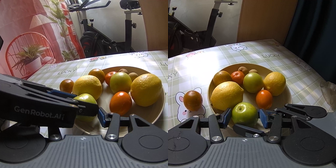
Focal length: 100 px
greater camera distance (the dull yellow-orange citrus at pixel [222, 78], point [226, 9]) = Point [226, 9]
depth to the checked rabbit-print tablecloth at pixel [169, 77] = 8.5 inches
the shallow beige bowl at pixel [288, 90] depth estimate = 9.2 inches
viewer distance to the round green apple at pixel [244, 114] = 5.5 inches
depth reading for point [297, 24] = 18.1 inches
